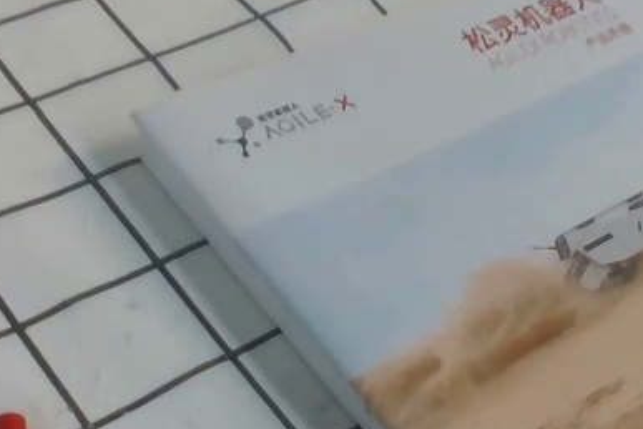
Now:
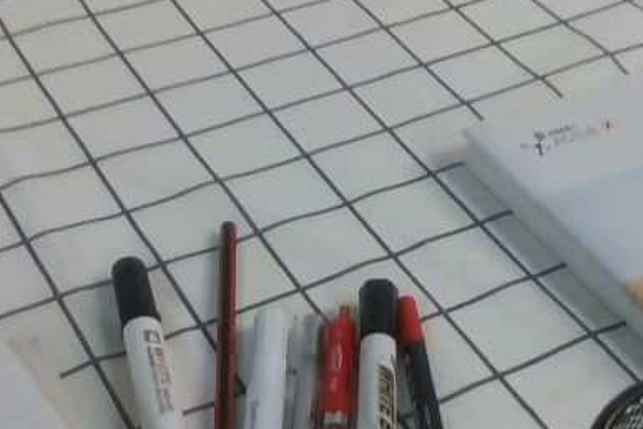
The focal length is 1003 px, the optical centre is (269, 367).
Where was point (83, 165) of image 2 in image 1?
out of view
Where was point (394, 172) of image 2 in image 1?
[34, 176]
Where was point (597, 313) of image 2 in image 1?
[322, 414]
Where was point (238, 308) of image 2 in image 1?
out of view
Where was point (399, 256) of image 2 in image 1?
[28, 329]
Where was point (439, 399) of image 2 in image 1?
out of view
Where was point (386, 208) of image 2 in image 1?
[14, 242]
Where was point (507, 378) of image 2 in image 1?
out of view
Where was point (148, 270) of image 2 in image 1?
out of view
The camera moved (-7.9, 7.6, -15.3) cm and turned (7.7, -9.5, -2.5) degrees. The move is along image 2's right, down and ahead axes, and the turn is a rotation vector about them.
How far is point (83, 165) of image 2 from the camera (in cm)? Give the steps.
In image 1: out of view, so can't triangulate
Depth ≈ 48.0 cm
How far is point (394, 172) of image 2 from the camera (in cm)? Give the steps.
In image 1: (34, 176)
Lens distortion: small
Without the rotation = (34, 176) rotated by (-7.7, 9.5, 2.5) degrees = (212, 310)
Parallax in x = 212 − 394 = -182 px
Pixels from centre = 212 − 269 = -57 px
Depth = (focal length × move right − pixels from centre × move ahead) / parallax = (1003 × (-7.9) − (-57) × (-15.3)) / (-182) = (-7923.7 − 872.1) / (-182) = -8795.8 / (-182) = 48.3 cm
